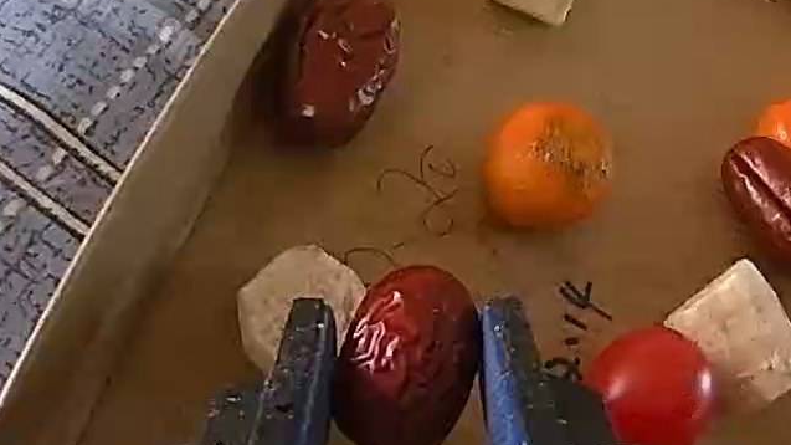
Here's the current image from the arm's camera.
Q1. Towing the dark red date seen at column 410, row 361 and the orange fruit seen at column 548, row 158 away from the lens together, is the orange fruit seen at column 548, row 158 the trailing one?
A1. no

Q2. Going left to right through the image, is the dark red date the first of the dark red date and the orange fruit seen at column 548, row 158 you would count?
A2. yes

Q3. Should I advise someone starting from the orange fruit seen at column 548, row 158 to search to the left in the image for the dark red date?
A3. yes

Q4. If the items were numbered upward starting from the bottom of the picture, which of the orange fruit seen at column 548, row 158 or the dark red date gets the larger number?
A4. the orange fruit

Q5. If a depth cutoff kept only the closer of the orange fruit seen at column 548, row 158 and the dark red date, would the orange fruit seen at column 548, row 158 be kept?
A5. no

